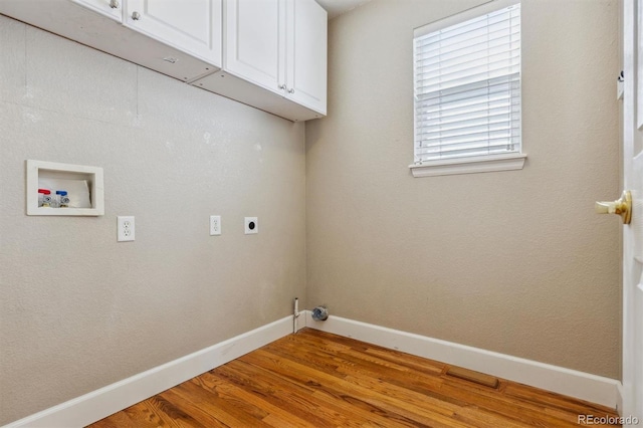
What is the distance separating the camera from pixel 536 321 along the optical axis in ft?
5.92

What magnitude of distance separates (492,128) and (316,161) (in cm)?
129

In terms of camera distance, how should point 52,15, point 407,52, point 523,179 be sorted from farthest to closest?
point 407,52
point 523,179
point 52,15

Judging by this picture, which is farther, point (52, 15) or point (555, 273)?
point (555, 273)

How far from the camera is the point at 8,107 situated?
130 centimetres

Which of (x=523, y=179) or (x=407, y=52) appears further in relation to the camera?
(x=407, y=52)

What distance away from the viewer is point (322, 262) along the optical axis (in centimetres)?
266

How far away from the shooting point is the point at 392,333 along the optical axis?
2.29 m

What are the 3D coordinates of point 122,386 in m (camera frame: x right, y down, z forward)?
(-0.97, 0.84, 1.60)

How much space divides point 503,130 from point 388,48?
0.99 metres

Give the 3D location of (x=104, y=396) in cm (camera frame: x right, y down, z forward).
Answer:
(-102, 86, 154)

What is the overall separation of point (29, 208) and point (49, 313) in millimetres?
454

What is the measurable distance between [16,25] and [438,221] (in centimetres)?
228

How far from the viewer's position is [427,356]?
7.04ft

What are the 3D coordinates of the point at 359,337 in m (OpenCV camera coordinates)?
(0.28, 0.92, 2.45)

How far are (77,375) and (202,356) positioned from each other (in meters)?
0.64

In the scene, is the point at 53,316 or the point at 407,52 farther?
the point at 407,52

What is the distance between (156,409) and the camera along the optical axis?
1.61m

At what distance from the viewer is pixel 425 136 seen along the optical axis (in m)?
2.18

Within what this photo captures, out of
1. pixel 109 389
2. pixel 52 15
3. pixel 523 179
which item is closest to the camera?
pixel 52 15

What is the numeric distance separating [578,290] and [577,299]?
48 mm

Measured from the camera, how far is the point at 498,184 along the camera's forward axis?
6.27 feet

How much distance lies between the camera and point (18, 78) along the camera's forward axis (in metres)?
1.33
